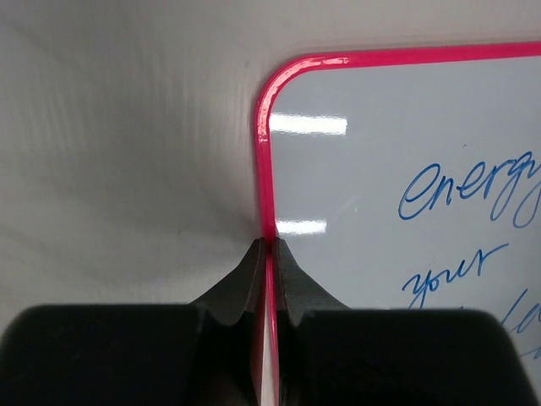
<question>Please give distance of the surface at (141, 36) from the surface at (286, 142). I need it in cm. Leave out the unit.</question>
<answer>6</answer>
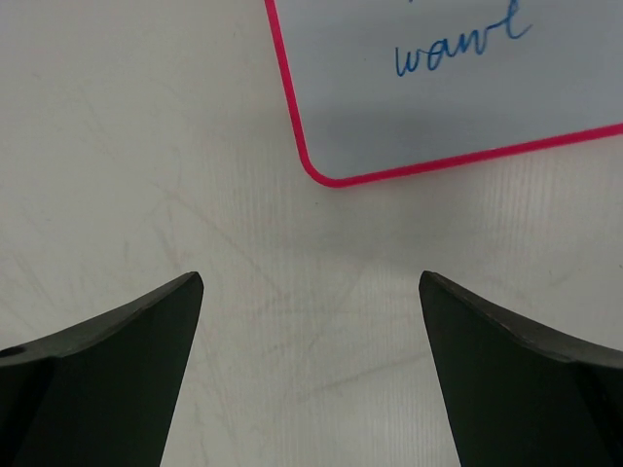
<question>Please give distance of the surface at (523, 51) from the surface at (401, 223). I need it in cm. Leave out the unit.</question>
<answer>12</answer>
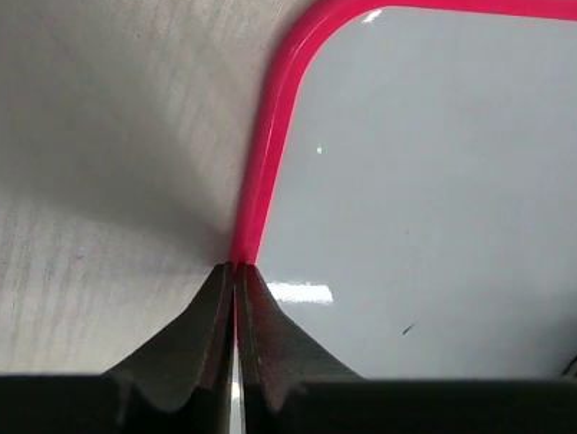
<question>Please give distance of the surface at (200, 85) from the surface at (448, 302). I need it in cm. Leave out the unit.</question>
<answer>13</answer>
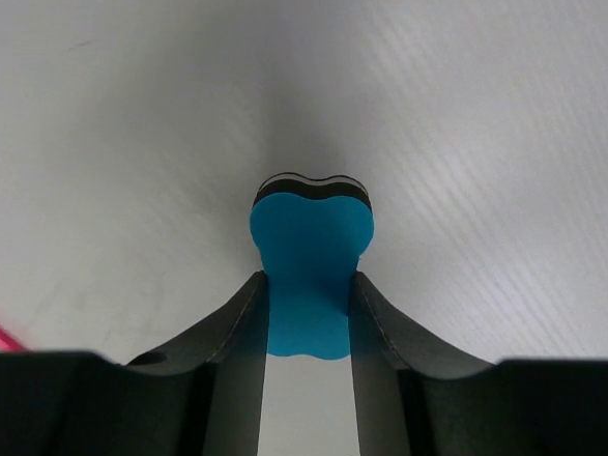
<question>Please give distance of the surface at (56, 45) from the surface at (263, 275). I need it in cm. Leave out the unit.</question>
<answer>11</answer>
